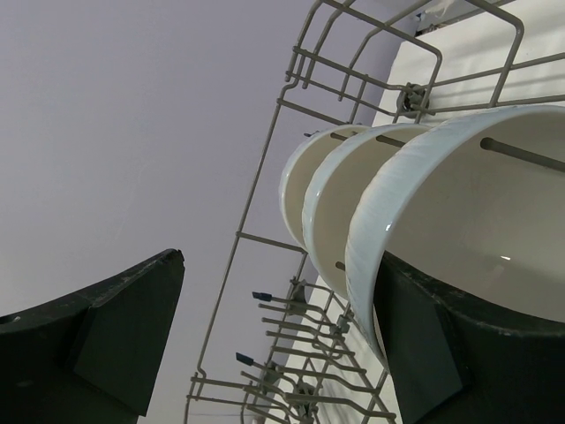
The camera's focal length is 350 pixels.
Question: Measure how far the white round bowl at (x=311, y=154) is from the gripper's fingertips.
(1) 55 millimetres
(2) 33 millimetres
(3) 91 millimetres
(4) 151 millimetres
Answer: 4

